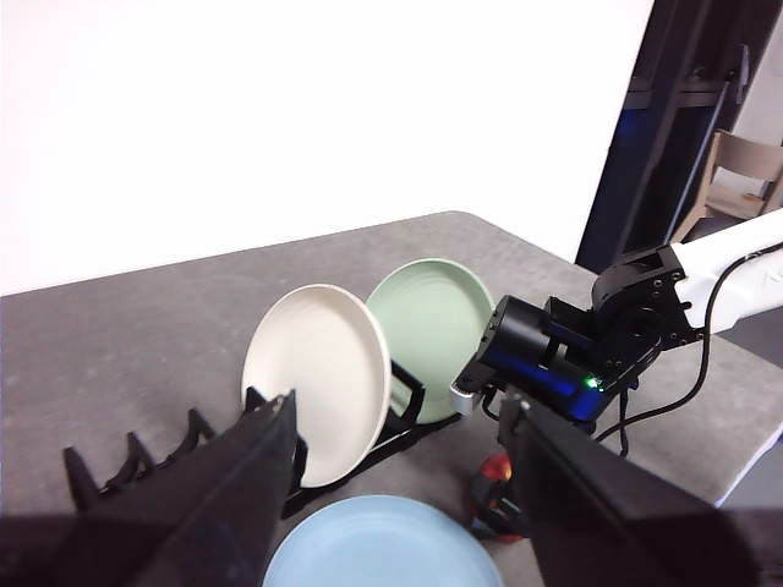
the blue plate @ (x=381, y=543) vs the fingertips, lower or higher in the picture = lower
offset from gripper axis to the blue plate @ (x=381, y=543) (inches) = left 0.7 and down 12.6
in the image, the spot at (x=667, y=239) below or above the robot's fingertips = above
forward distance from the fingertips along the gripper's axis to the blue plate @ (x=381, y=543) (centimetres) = 29.3
